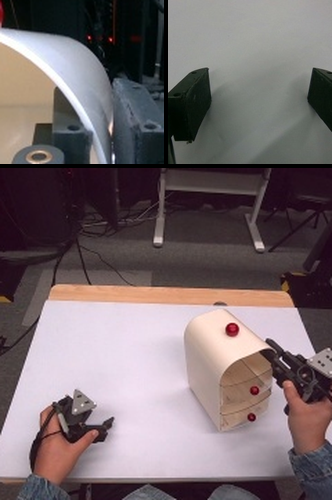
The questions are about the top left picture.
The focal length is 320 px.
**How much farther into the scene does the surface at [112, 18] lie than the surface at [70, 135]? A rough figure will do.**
1.8 m

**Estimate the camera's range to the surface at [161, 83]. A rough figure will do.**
2.0 m

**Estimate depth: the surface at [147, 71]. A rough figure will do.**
2.1 m

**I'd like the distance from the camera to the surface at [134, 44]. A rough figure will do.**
1.8 m

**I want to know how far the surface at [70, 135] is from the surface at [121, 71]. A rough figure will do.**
1.9 m

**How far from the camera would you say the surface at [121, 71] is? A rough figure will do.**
2.0 m

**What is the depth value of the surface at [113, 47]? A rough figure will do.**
1.9 m

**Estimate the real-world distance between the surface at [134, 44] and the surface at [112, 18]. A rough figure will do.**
0.2 m

